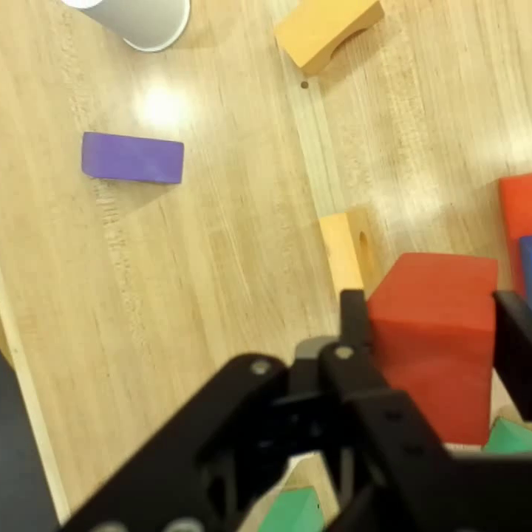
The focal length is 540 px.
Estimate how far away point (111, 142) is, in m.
0.458
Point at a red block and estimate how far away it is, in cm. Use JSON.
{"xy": [432, 316], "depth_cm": 15.4}
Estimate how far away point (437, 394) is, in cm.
15.5
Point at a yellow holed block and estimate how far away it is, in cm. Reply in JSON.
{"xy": [324, 21], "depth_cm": 40.2}
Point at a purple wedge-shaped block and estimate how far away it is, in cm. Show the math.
Location: (120, 157)
Endpoints: (82, 154), (182, 163)
Apparent size = √((182 − 82)² + (163 − 154)²) = 100 px
Actual size ≈ 8.5 cm
Distance = focal length × actual size / apparent size = 540 × 8.5 / 100 = 45.9 cm
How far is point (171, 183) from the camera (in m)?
0.493
